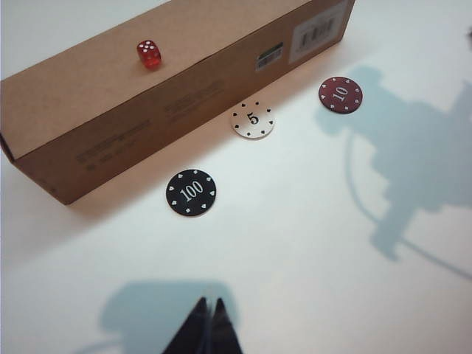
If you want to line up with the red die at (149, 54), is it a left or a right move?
left
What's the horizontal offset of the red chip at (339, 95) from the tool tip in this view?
9.4cm right
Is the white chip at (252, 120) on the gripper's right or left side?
right
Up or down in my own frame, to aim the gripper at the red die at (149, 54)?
up
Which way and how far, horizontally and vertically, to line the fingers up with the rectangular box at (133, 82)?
6.3cm left; 2.8cm up
